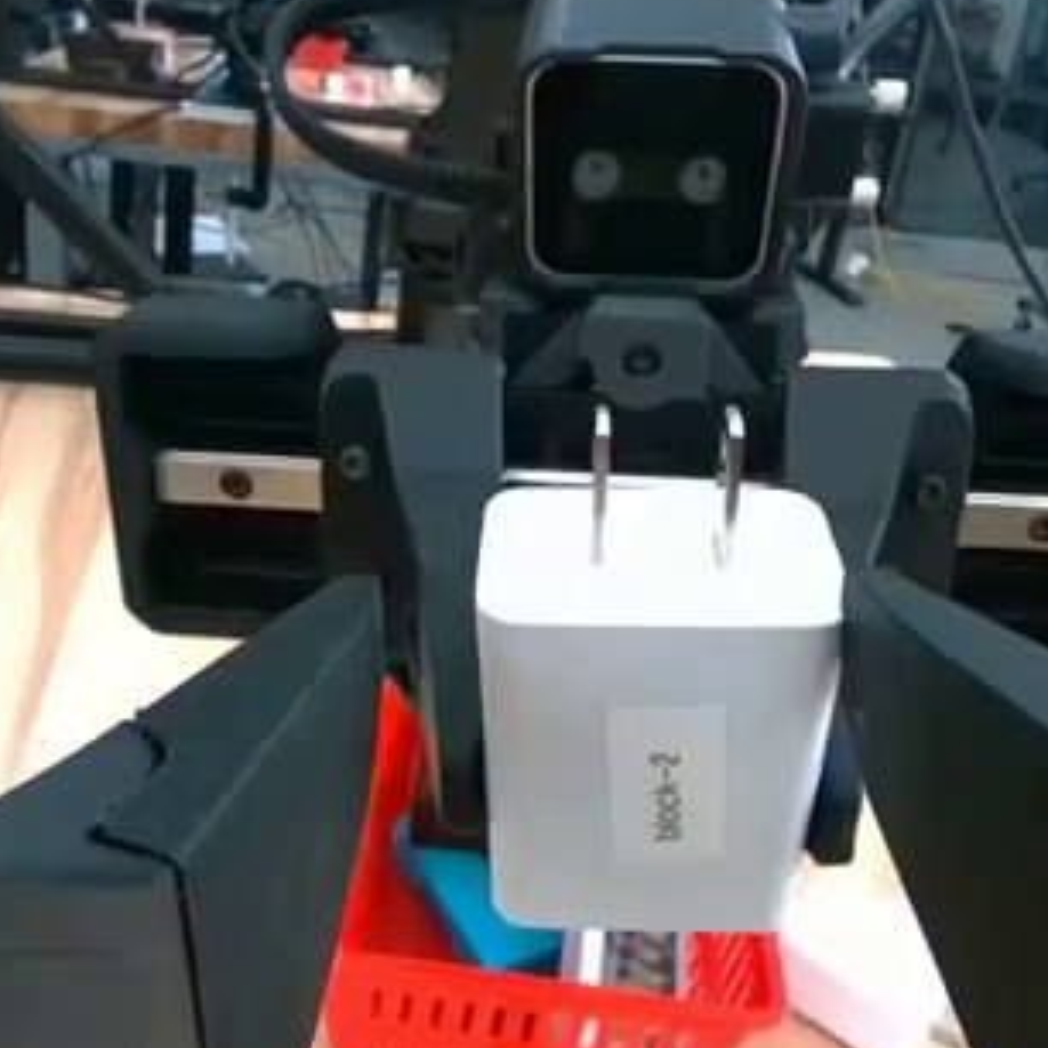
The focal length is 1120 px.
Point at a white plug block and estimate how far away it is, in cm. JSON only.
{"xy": [659, 628], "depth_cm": 10.5}
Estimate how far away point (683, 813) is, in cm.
11.6
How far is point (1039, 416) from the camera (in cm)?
18.7
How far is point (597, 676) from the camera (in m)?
0.109
